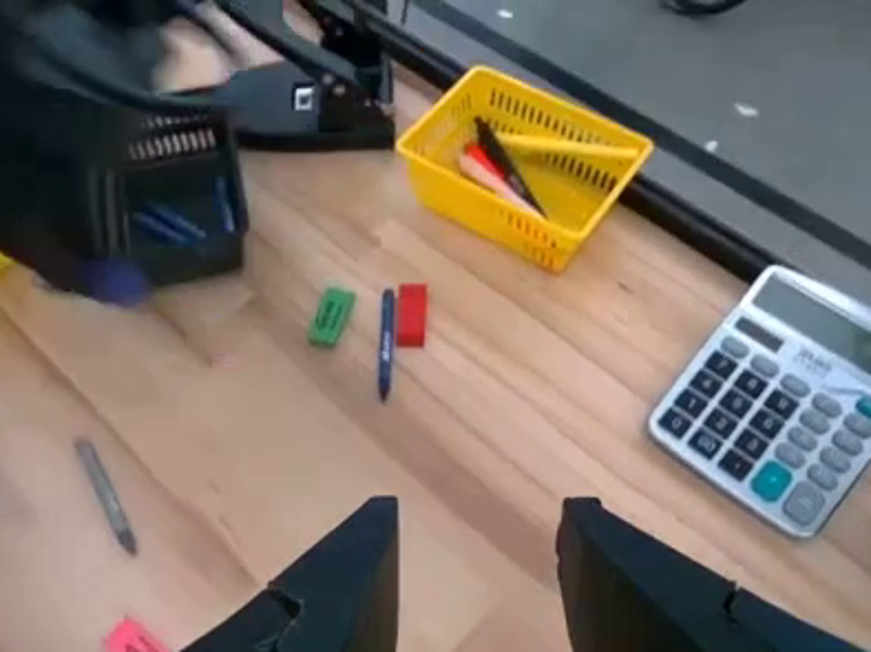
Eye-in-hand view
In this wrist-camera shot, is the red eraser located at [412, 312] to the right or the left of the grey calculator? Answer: Left
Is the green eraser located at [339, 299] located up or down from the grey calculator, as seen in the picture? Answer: Up
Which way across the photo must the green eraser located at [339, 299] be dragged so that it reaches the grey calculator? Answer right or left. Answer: Right
